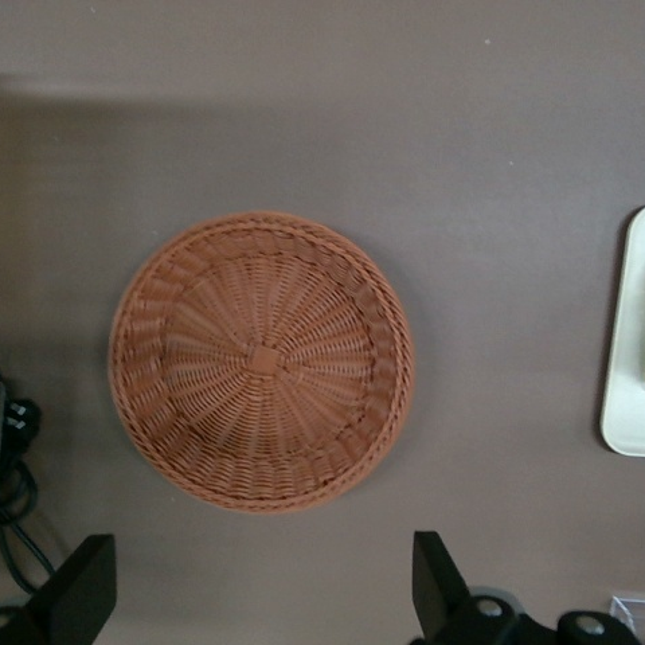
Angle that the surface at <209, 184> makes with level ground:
0 degrees
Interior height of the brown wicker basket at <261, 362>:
44 millimeters
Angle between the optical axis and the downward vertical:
6 degrees
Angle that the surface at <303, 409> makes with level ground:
1 degree
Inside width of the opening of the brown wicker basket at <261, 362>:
275 millimeters
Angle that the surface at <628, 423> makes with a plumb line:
90 degrees
